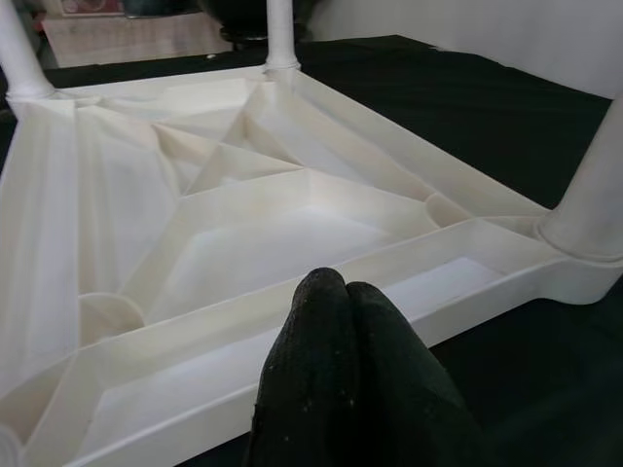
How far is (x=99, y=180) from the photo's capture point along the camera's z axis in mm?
325

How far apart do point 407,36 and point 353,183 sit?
2.311ft

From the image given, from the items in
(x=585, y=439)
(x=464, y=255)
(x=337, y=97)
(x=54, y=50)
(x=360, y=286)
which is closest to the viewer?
(x=360, y=286)

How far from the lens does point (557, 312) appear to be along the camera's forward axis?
0.755 feet

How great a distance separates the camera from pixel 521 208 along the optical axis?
10.40 inches

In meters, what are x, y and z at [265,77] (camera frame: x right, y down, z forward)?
(-0.066, -0.207, 0.530)

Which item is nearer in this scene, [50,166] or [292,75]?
[50,166]

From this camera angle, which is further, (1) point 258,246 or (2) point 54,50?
(2) point 54,50

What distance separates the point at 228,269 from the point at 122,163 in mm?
175

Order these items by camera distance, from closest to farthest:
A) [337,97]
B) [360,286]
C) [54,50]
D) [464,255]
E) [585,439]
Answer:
1. [360,286]
2. [585,439]
3. [464,255]
4. [337,97]
5. [54,50]

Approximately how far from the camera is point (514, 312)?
22.8 cm

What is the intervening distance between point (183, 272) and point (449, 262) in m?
0.166

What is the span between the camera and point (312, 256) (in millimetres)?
264

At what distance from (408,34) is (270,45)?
444mm

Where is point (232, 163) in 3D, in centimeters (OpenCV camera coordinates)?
(-7.0, -5.8, 33.8)

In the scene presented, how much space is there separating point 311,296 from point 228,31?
109.6 cm

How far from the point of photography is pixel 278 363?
0.218 ft

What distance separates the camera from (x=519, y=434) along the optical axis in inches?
6.94

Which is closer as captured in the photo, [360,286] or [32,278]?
[360,286]

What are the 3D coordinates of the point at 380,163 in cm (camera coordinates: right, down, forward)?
(5.5, -5.8, 33.5)

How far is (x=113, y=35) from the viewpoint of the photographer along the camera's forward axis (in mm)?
1069

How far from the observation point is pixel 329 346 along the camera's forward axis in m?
0.067

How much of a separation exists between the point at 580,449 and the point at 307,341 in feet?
0.576
